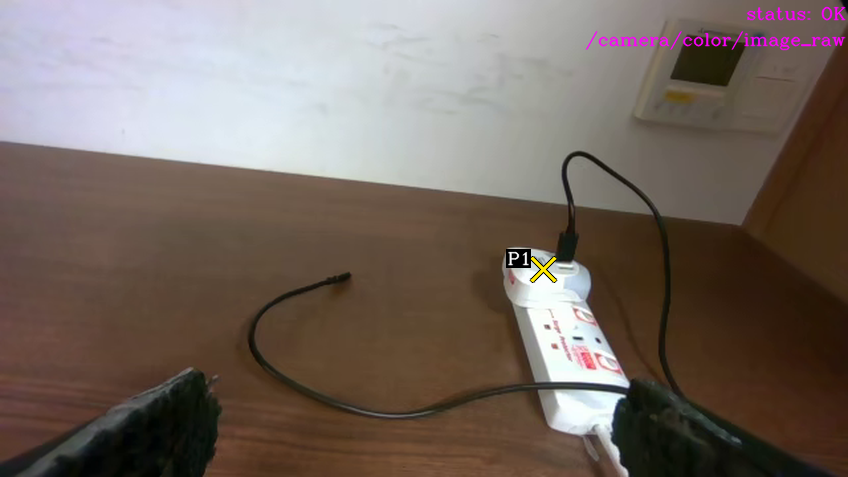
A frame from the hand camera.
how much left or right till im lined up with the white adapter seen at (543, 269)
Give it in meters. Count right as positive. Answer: 0.103
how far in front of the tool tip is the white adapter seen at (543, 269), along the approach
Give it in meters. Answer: 0.250
